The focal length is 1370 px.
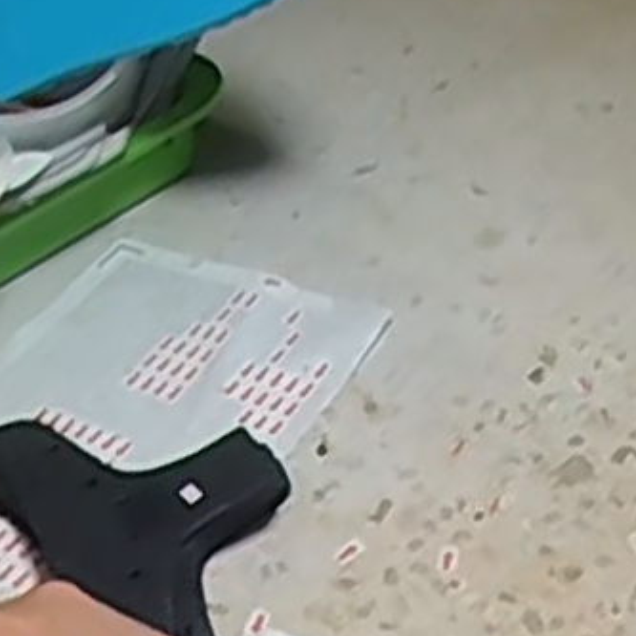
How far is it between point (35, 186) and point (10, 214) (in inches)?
0.65

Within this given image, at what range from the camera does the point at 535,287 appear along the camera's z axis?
561mm

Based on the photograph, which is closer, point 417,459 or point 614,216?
point 417,459

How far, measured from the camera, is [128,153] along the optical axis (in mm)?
610

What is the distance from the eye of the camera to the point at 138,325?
0.58 meters

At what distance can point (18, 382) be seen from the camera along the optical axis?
0.57 metres

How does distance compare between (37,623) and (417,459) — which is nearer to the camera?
(37,623)

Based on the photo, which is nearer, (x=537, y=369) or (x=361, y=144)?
(x=537, y=369)

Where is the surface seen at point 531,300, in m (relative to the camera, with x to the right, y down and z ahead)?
(0.087, -0.007, 0.554)

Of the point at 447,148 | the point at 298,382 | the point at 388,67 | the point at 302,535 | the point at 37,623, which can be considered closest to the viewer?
the point at 37,623

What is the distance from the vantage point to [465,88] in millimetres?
683

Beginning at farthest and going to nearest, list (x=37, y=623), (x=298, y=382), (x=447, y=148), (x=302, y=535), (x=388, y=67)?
(x=388, y=67) > (x=447, y=148) > (x=298, y=382) > (x=302, y=535) > (x=37, y=623)

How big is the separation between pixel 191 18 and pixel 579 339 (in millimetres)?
202

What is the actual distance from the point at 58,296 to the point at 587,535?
26.4 centimetres

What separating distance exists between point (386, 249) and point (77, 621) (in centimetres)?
27.1

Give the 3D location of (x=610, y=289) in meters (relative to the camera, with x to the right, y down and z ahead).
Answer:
(0.119, -0.012, 0.552)

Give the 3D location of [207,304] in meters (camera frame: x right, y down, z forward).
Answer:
(-0.046, -0.005, 0.582)

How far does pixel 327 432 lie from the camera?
1.695ft

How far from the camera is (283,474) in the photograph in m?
0.49

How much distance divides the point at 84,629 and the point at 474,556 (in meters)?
0.15

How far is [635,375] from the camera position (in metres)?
0.51

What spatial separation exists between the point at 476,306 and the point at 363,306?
1.85 inches

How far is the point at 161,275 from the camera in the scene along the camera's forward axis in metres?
0.60
